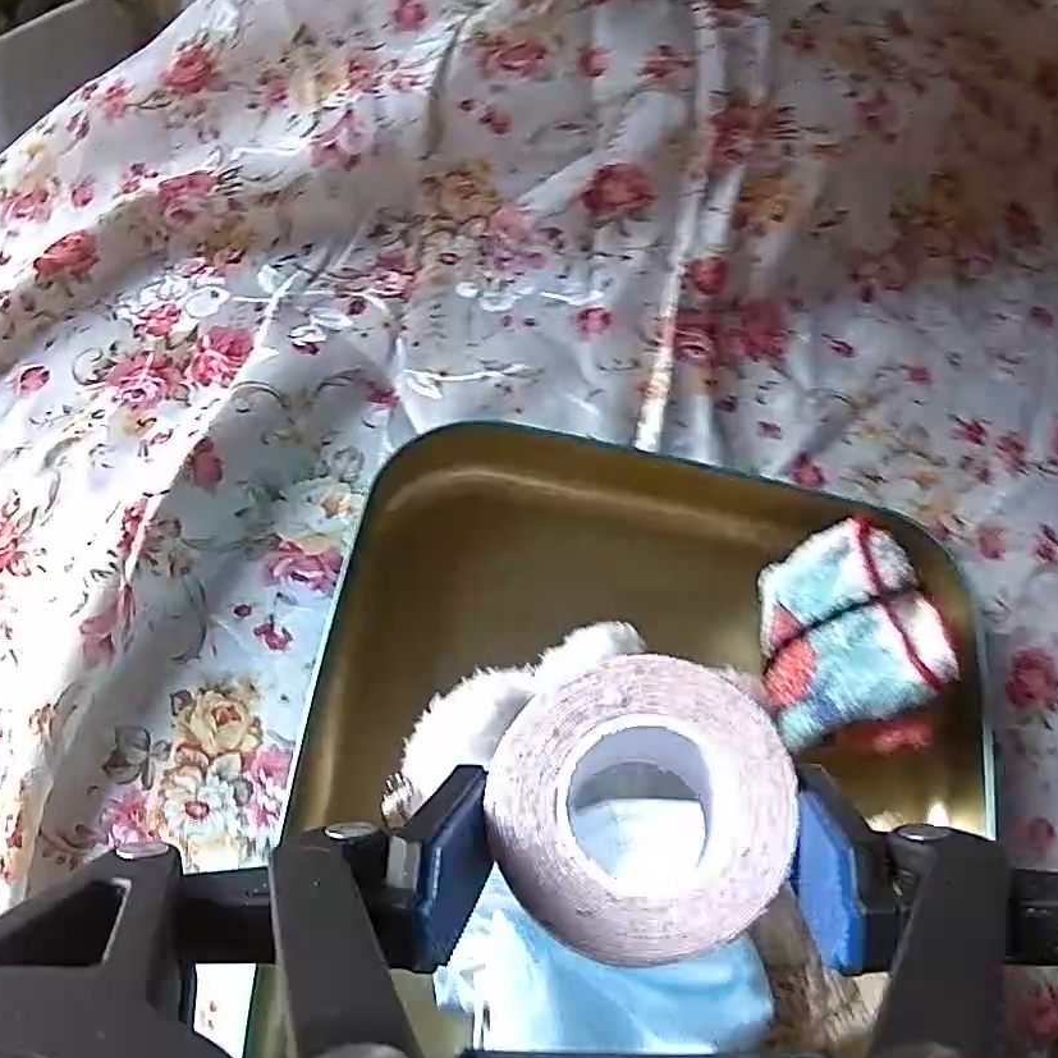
> For the folded striped cloth at (848,647) to end up at the open metal tin at (433,550), does it shift right or left?
left
> With the gripper camera view in mind, would the folded striped cloth at (848,647) be wider than 10 cm?
no
